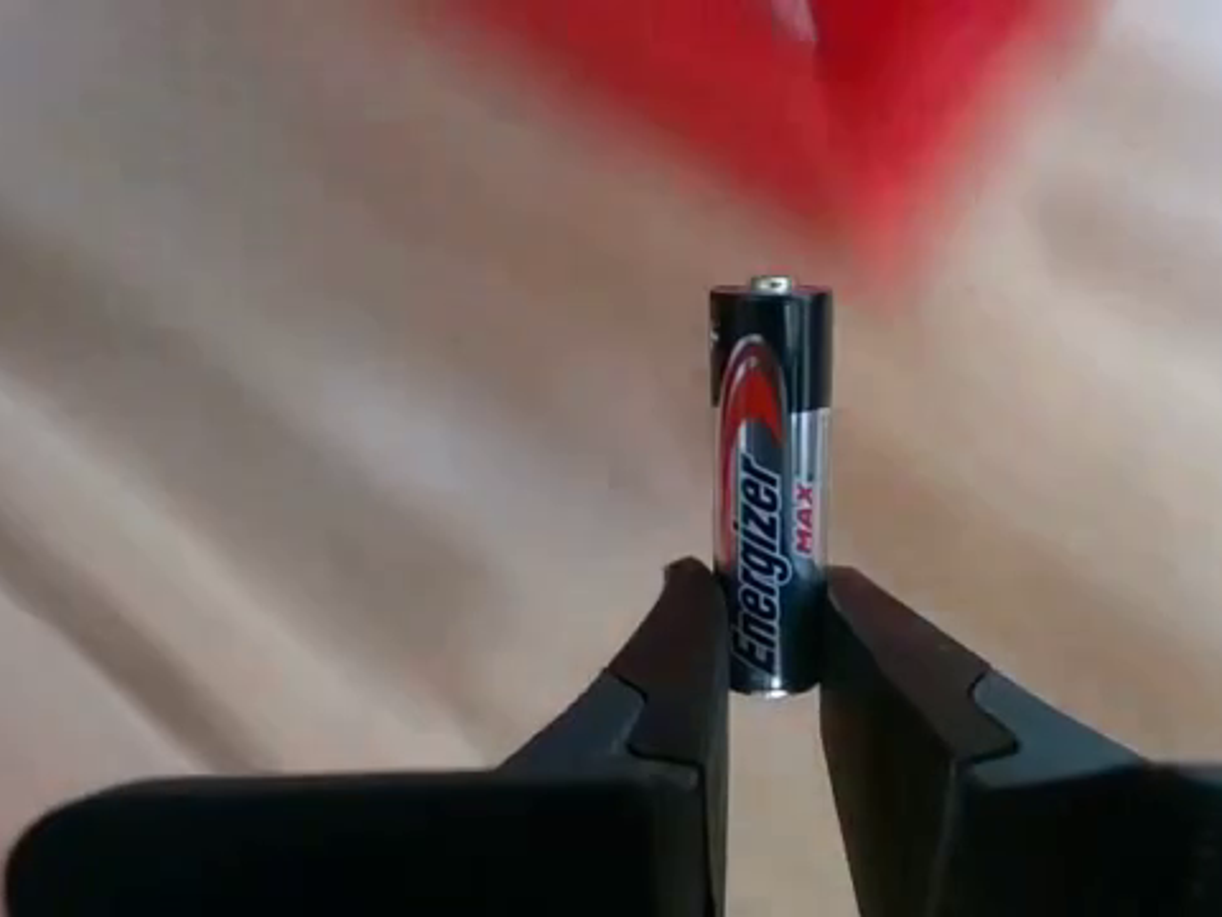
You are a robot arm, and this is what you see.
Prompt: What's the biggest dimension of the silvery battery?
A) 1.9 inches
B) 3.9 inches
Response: A)

